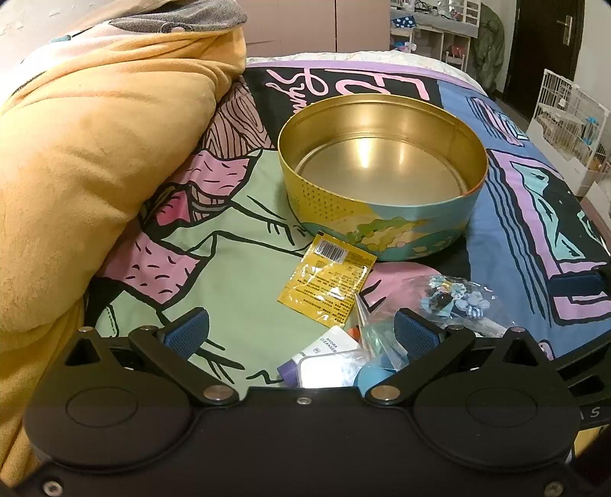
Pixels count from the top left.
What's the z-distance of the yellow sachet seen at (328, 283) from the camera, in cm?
29.6 centimeters.
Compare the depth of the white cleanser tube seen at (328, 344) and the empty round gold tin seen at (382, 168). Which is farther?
The empty round gold tin.
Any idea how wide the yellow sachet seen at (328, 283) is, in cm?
6.8 centimeters.
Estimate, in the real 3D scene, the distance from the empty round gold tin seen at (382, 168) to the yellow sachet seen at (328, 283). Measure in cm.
22.3 centimeters.
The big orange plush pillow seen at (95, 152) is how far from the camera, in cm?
24.9 centimeters.
